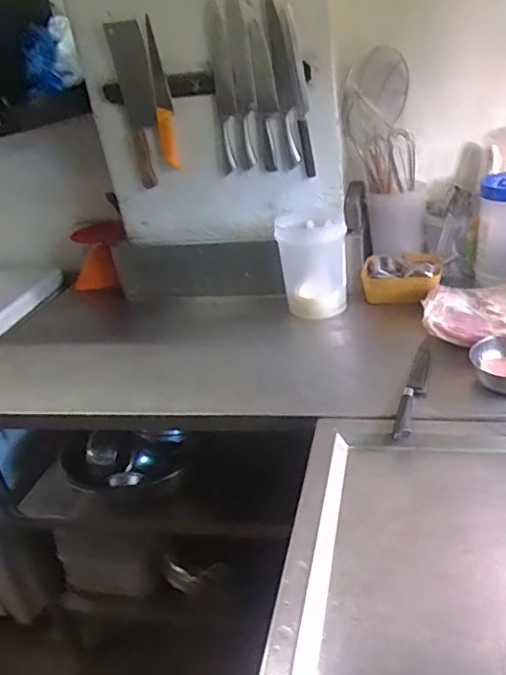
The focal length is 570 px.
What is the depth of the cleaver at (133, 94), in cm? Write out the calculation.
Edges: (117, 21), (156, 185)
Physical size: about 42.4 cm
Size in the image = sqrt((156 - 117)^2 + (185 - 21)^2) = 169 px
Depth = focal length * physical size / size in the image = 570 * 42.4 / 169 = 143.0 cm
